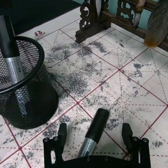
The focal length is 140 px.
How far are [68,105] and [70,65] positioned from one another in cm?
9.0

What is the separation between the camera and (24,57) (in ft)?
0.654

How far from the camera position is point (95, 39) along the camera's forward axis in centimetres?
32.4

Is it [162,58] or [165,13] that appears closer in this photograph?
[165,13]

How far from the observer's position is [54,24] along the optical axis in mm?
372

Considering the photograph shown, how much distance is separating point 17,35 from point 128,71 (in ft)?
0.955

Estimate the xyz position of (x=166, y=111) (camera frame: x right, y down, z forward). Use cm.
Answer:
(12.6, 4.3, 20.6)

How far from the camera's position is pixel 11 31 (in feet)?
0.508

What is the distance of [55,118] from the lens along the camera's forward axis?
21.2 centimetres

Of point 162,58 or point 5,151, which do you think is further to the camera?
point 162,58

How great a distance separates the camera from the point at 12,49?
6.17 inches

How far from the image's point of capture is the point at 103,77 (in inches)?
9.95

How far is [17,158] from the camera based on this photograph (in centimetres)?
18.0

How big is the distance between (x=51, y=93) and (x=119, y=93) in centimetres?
11.0

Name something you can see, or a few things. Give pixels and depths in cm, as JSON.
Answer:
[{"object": "mat", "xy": [117, 99], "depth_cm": 22.3}]

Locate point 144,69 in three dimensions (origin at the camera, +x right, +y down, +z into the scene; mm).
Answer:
(115, -28, 259)

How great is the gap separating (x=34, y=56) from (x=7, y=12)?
34.8 cm

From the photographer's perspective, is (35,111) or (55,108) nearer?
(35,111)
